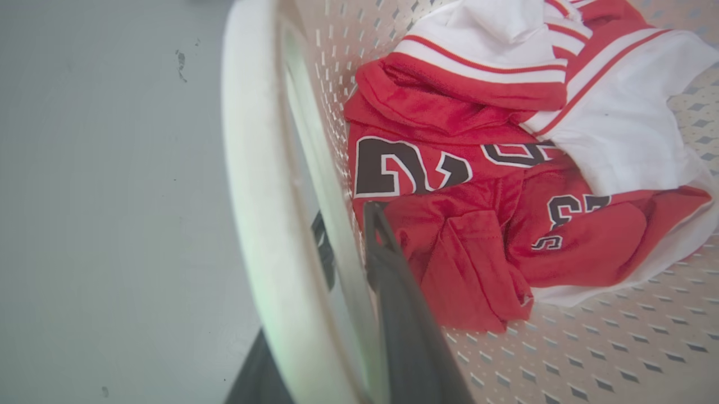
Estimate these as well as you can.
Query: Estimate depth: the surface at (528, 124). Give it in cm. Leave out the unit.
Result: 20.7
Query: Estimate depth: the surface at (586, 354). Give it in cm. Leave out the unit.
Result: 16.2
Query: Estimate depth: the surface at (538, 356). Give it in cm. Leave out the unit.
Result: 17.4
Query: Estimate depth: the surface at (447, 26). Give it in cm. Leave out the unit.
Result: 19.1
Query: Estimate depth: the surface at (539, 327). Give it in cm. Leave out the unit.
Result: 19.7
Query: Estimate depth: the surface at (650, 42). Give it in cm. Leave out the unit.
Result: 18.6
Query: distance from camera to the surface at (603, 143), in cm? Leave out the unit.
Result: 19.5
